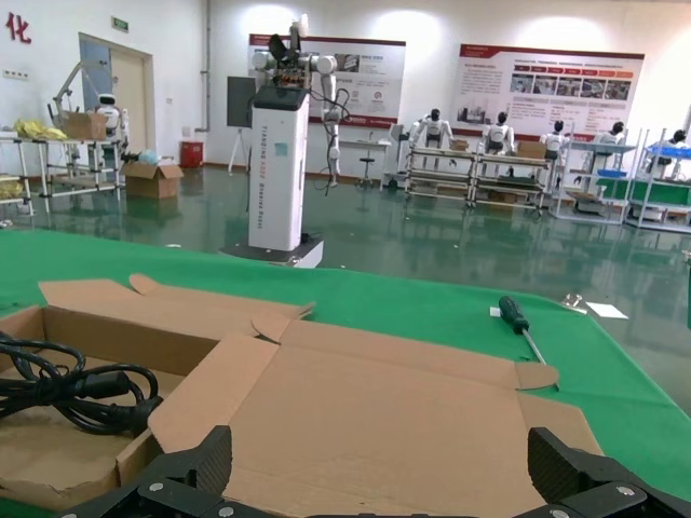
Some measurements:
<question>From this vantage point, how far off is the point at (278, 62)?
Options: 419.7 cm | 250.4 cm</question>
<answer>250.4 cm</answer>
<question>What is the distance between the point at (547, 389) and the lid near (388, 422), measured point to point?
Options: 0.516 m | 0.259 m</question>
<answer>0.259 m</answer>
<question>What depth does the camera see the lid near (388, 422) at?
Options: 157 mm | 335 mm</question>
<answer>335 mm</answer>
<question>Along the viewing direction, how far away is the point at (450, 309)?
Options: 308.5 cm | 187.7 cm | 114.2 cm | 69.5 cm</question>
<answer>69.5 cm</answer>
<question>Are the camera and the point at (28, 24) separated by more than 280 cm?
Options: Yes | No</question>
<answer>Yes</answer>
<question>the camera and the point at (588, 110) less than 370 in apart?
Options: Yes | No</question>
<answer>Yes</answer>
